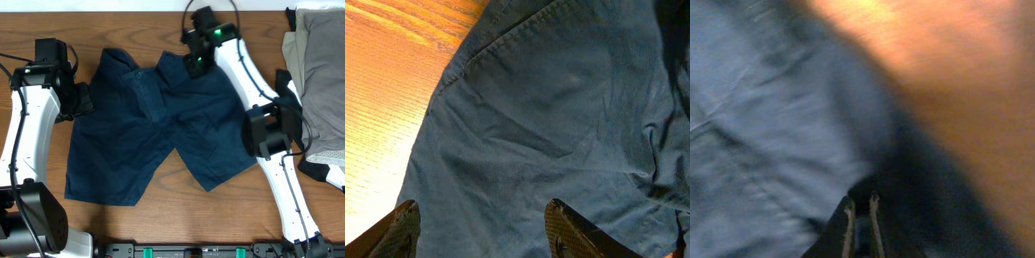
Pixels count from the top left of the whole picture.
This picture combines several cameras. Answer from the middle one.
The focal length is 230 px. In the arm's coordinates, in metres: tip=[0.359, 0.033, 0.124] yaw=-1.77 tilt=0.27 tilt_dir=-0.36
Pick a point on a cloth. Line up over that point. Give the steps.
Cloth: at (553, 123)
Spot straight below the gripper: (476, 137)
Error right in the image: about 0.075 m
Error up in the image: about 0.015 m
Image right, in the arm's axes = (cos(yaw), sin(yaw)) = (cos(-1.77), sin(-1.77)) = (-0.198, -0.980)
Image up, in the arm's axes = (-sin(yaw), cos(yaw)) = (0.980, -0.198)
Move = error right * image right + error up * image up = 0.075 * (-0.198, -0.980) + 0.015 * (0.980, -0.198) = (0.000, -0.076) m
Target = tip + move = (0.359, 0.033) + (0.000, -0.076) = (0.359, -0.043) m
Distance to move = sqrt(0.000^2 + (-0.076)^2) = 0.076 m
Lined up already (within 0.02 m)? 0.076 >= 0.02, so no
